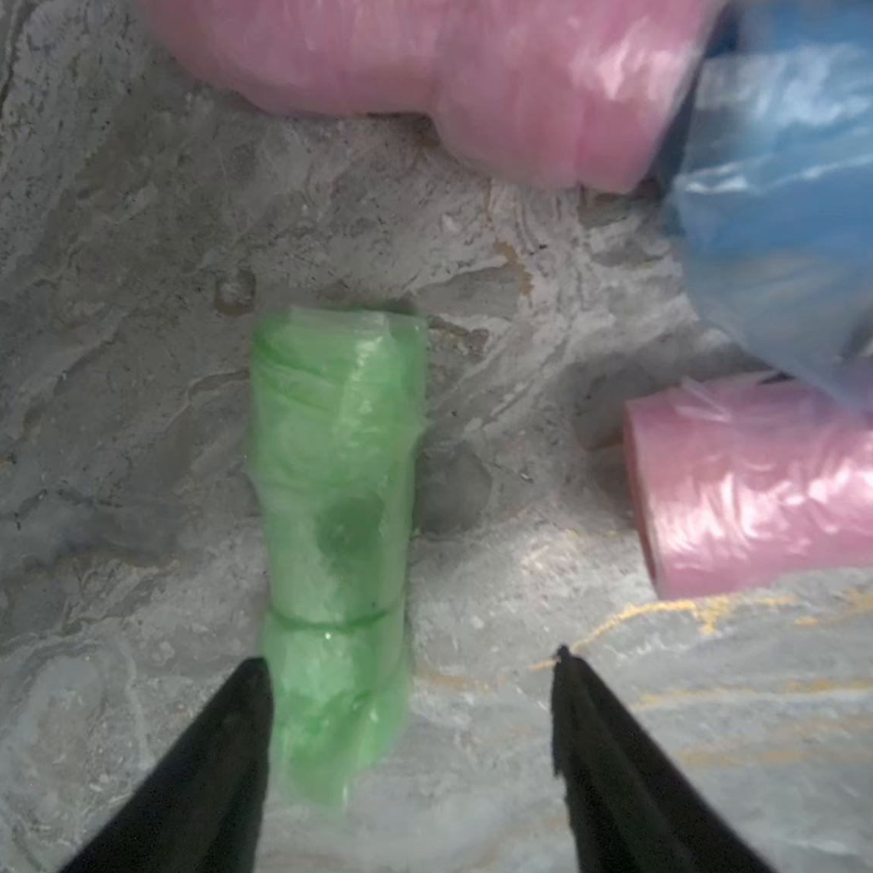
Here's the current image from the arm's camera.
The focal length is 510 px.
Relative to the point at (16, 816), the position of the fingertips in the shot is higher.
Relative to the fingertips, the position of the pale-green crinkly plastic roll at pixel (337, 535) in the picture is higher.
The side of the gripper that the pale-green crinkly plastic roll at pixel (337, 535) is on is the left.
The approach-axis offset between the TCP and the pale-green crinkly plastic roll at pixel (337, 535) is 1 in.
